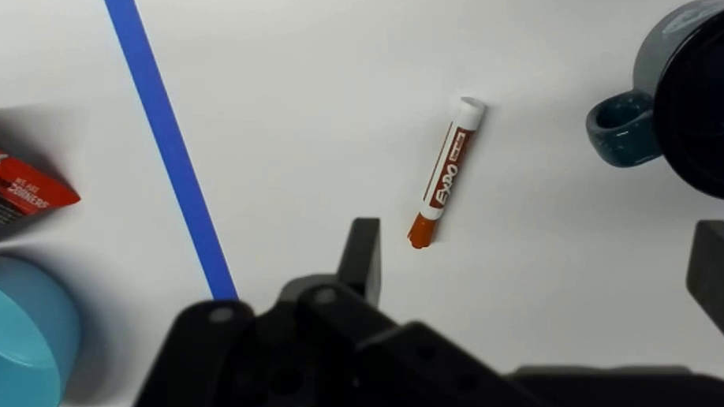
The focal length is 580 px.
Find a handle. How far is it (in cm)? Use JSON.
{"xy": [621, 143], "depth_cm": 32.4}
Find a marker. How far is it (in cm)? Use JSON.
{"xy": [470, 112], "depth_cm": 39.4}
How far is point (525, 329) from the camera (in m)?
0.464
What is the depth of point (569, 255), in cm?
43.5
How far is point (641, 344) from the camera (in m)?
0.451
